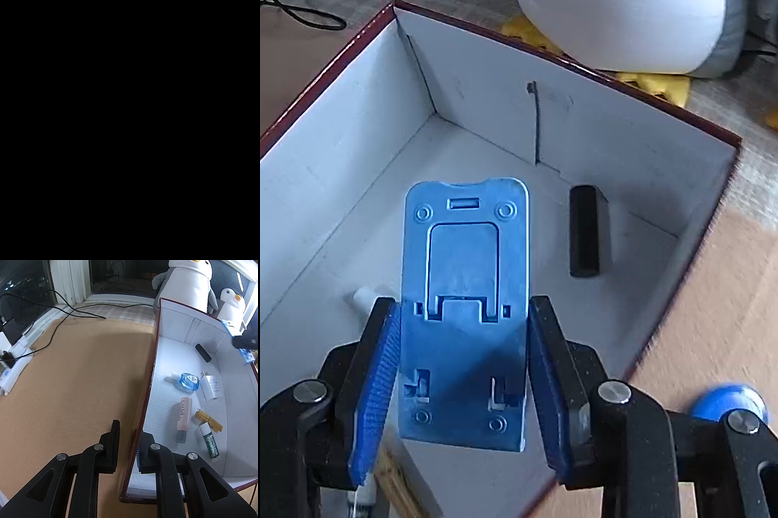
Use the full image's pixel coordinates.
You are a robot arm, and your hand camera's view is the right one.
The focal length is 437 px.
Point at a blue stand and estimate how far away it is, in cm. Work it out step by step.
Position in the image: (464, 313)
Opposite edges: (402, 311), (527, 315)
Size in the image = sqrt((527 - 402)^2 + (315 - 311)^2) = 125 px
Actual size: about 3.4 cm
Distance = focal length * actual size / size in the image = 437 * 3.4 / 125 = 11.9 cm
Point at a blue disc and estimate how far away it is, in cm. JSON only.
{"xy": [728, 401], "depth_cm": 17.7}
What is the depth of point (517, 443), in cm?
10.6
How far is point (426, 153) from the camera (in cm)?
29.3
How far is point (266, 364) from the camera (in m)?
0.243
